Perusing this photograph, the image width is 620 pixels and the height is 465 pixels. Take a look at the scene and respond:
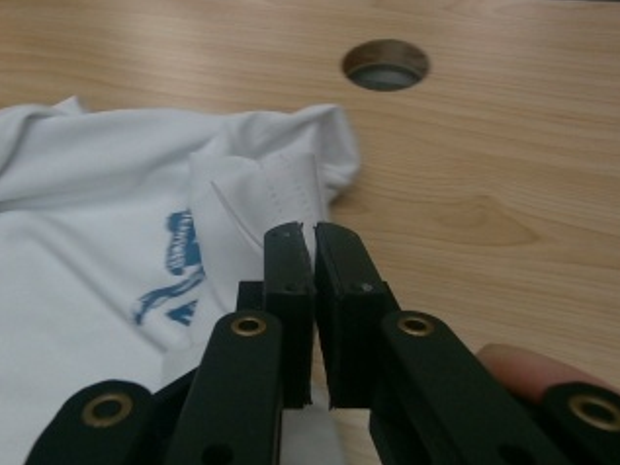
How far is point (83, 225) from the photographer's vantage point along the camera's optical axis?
7.40 inches

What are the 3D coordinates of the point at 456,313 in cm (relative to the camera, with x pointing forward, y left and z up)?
(16.0, -5.3, -3.0)

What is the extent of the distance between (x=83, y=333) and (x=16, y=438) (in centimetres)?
4.1

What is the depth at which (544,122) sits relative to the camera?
214mm

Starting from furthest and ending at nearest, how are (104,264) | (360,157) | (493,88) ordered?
(493,88), (360,157), (104,264)

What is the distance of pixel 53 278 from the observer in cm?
17.3

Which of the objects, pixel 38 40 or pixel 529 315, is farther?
pixel 38 40

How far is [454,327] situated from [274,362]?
11.2 cm

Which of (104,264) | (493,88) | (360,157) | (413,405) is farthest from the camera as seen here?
(493,88)

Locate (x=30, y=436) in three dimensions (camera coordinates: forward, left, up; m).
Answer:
(0.140, 0.098, -0.072)

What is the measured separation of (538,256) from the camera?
172mm

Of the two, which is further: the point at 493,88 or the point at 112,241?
the point at 493,88

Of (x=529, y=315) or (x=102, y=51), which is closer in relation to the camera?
(x=529, y=315)

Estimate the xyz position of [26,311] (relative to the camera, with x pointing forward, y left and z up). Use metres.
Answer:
(0.166, 0.118, -0.033)

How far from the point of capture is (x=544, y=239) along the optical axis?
0.580ft

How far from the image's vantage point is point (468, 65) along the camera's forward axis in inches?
9.54

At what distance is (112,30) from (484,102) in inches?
9.84

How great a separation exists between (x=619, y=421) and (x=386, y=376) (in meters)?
0.030

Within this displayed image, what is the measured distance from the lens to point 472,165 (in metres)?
0.201

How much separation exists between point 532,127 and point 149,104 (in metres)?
0.202

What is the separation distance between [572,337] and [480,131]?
0.103m

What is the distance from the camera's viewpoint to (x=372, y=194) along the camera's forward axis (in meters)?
0.194

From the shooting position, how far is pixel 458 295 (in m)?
0.164
